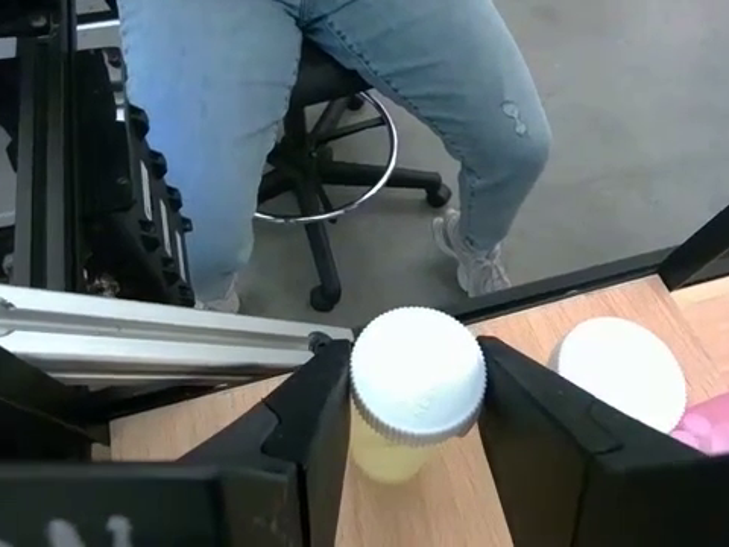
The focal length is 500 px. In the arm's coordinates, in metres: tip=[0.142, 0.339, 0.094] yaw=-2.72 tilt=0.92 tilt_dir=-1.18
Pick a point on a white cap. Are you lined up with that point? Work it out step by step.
White cap: pixel (413, 385)
Where the gripper would land if lowered vertically: (410, 361)
Gap right in the image ≈ -0.001 m
Gap up in the image ≈ -0.010 m
Image right, in the arm's axes = (cos(yaw), sin(yaw)) = (cos(-2.72), sin(-2.72)) = (-0.912, -0.409)
Image up, in the arm's axes = (-sin(yaw), cos(yaw)) = (0.409, -0.912)
Move = gap right × image right + gap up × image up = -0.001 × (-0.912, -0.409) + (-0.010) × (0.409, -0.912) = (-0.003, 0.010) m
New position = tip + move = (0.142, 0.339) + (-0.003, 0.010) = (0.139, 0.349) m
Length of the move = √((-0.003)² + 0.010²) = 0.010 m
Lined up (within 0.02 m)? 0.010 < 0.02, so yes
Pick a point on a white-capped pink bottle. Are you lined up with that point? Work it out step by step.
White-capped pink bottle: pixel (624, 373)
Where the gripper would land if lowered vertically: (410, 361)
Gap right in the image ≈ 0.042 m
Gap up in the image ≈ -0.006 m
Image right, in the arm's axes = (cos(yaw), sin(yaw)) = (cos(-2.72), sin(-2.72)) = (-0.912, -0.409)
Image up, in the arm's axes = (-sin(yaw), cos(yaw)) = (0.409, -0.912)
Move = gap right × image right + gap up × image up = 0.042 × (-0.912, -0.409) + (-0.006) × (0.409, -0.912) = (-0.041, -0.012) m
New position = tip + move = (0.142, 0.339) + (-0.041, -0.012) = (0.101, 0.327) m
Length of the move = √((-0.041)² + (-0.012)²) = 0.043 m
Lined up (within 0.02 m)? 0.043 ≥ 0.02, so no
